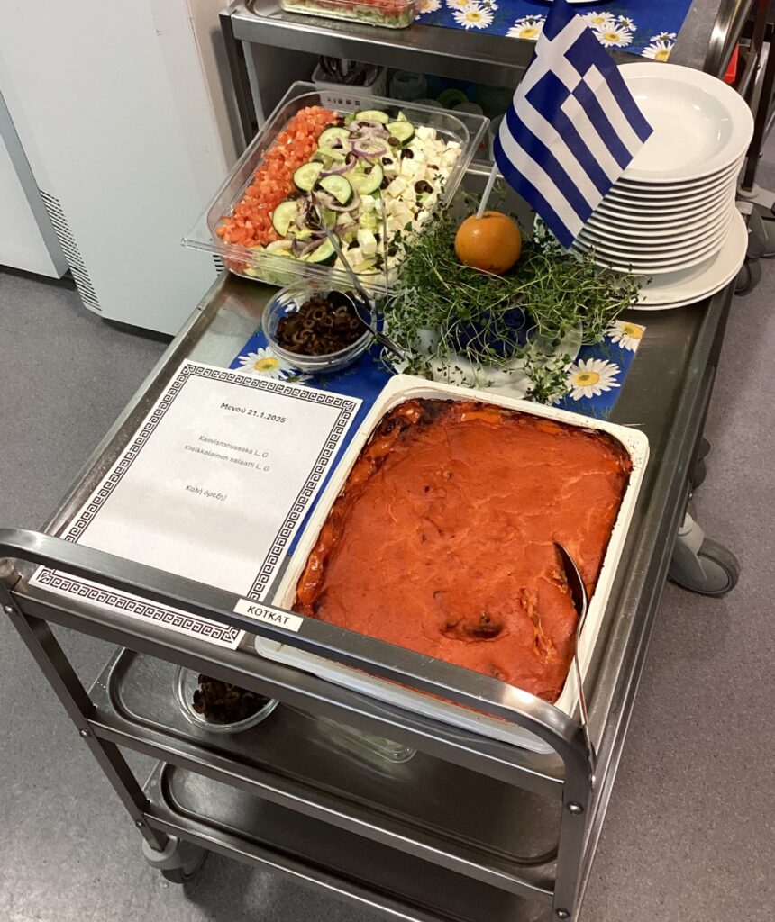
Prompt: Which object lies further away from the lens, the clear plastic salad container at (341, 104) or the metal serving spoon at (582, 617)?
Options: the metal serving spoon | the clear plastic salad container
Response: the clear plastic salad container

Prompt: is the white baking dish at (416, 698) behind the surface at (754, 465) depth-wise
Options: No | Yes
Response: No

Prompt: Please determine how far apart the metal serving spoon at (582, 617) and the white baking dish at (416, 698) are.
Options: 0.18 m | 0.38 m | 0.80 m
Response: 0.18 m

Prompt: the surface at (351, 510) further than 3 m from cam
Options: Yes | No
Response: No

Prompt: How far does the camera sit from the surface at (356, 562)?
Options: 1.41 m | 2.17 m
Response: 1.41 m

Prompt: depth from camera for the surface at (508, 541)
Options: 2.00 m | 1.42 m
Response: 1.42 m

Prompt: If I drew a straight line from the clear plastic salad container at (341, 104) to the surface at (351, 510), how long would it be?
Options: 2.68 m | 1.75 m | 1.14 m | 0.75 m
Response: 0.75 m

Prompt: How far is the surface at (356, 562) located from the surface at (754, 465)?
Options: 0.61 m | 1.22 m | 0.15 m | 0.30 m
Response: 1.22 m

